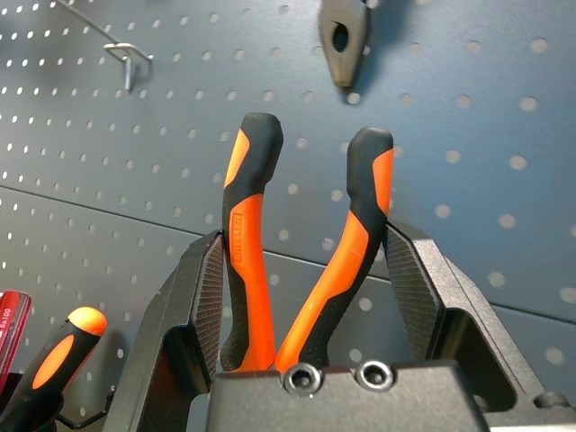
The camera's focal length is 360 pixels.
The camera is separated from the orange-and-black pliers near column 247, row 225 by 0.118 meters.
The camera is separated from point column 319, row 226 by 0.171 meters.
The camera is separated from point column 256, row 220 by 0.120 meters.
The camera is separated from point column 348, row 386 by 0.063 meters.
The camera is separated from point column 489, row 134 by 0.145 meters.
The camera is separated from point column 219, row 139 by 0.201 meters.
